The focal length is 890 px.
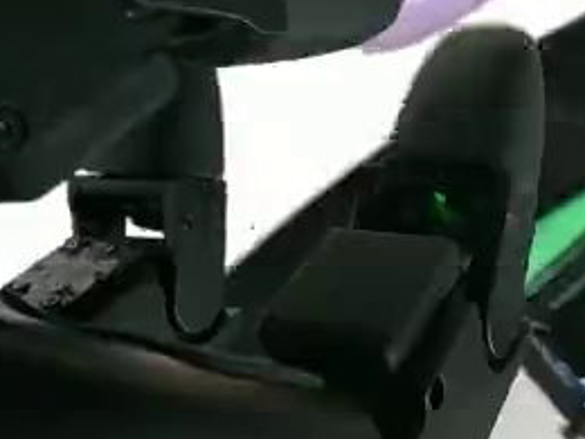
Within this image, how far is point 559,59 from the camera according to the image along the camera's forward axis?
984 millimetres

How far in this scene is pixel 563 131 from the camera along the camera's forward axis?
96.5cm

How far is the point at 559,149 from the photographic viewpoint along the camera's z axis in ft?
3.15

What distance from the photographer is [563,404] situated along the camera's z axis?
87.4 cm
